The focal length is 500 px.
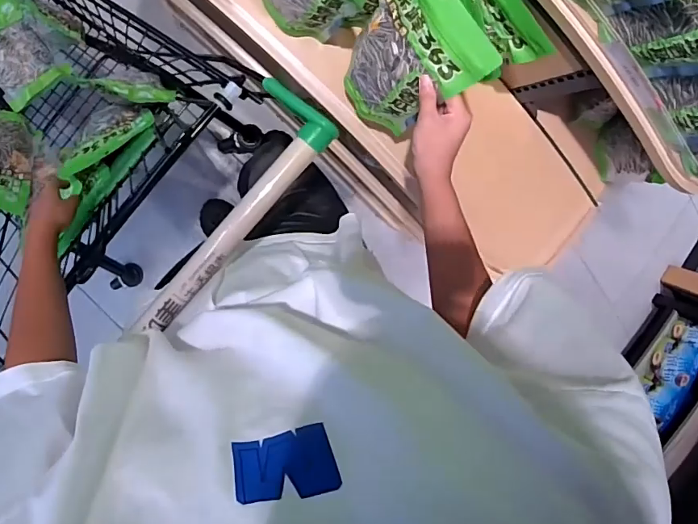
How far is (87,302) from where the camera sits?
3.937ft

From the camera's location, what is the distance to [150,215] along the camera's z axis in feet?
4.17

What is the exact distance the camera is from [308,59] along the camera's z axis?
73.8 centimetres

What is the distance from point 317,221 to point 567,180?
447 millimetres

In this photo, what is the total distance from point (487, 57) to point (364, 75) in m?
0.19

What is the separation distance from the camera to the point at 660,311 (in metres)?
1.73

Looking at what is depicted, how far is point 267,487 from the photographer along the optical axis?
0.748 ft

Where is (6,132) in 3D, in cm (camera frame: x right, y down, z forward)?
(-63.0, -23.7, 74.2)

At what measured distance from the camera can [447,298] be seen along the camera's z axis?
1.642ft

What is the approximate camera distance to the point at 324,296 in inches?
15.60

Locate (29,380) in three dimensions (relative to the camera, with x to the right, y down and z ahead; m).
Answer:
(-0.237, 0.096, 0.313)

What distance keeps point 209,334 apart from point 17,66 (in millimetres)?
718

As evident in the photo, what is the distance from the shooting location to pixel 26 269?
1.470 ft

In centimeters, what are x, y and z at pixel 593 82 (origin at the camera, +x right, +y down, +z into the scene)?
(33.8, -22.7, 57.8)

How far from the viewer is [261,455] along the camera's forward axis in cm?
25.1

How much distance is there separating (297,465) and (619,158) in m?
0.76

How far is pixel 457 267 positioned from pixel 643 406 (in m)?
0.28
